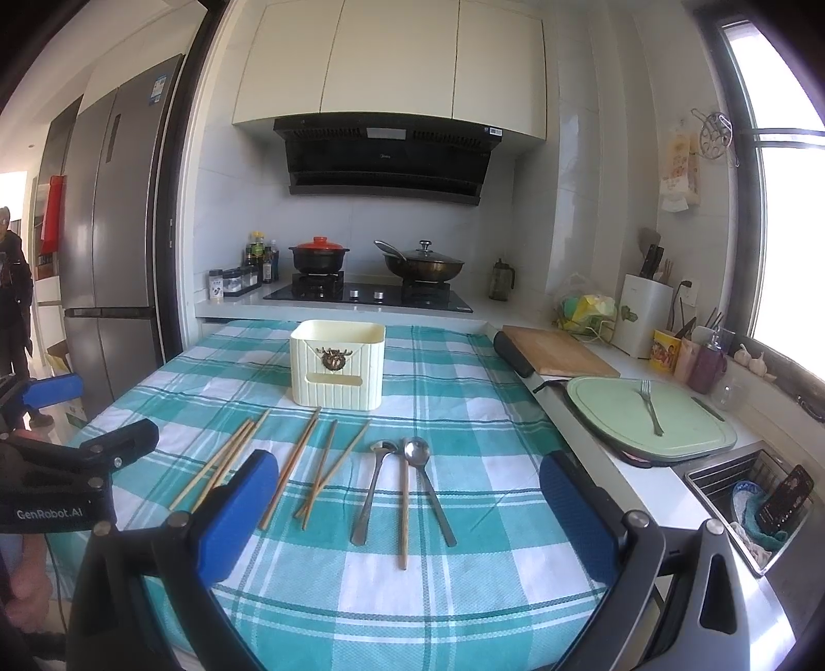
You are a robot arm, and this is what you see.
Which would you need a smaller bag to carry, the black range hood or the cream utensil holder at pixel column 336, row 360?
The cream utensil holder
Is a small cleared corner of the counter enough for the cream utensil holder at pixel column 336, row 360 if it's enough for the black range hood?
Yes
